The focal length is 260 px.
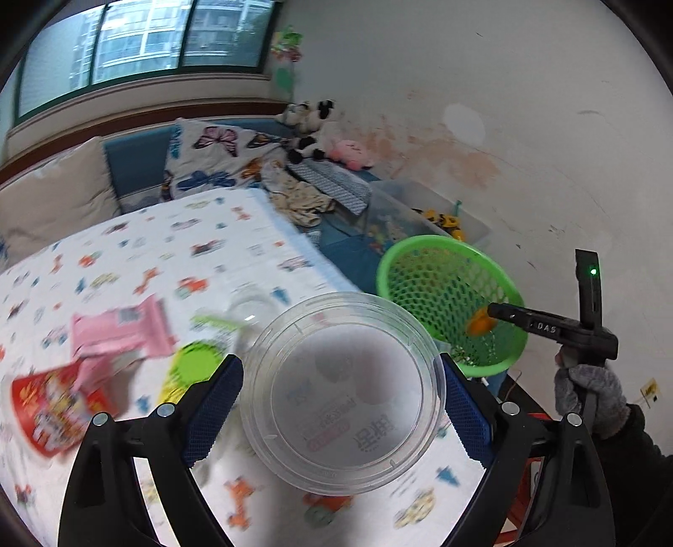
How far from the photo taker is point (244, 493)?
15.0cm

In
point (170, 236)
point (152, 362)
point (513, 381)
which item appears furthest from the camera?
point (513, 381)

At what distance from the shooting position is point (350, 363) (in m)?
0.107

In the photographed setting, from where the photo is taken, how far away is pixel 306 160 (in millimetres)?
1194

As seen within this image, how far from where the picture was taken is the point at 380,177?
1171 mm

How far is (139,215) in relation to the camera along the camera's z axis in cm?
37.8

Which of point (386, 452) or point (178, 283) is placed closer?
point (386, 452)

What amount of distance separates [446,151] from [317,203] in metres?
0.597

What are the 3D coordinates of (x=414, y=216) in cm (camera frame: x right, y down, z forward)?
(25.2, -22.4, 78.3)

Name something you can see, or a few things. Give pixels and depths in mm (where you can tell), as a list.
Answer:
- basket (420, 248): 447 mm
- clear round plastic container (344, 391)
- patterned tablecloth (202, 236): 374 mm
- red packet (55, 408)
- peel (479, 324): 345 mm
- pink wrapper (122, 333): 191 mm

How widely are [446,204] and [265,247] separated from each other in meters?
0.844

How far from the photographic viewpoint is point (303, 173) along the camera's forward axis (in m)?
1.189

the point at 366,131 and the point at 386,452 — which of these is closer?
the point at 386,452

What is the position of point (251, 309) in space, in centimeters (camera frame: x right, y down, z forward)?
(-10.0, 2.7, 29.4)

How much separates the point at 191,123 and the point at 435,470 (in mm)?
1293

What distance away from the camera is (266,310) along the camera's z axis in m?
0.300

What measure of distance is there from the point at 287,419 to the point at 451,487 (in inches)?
8.39

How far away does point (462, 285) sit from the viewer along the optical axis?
0.482 metres
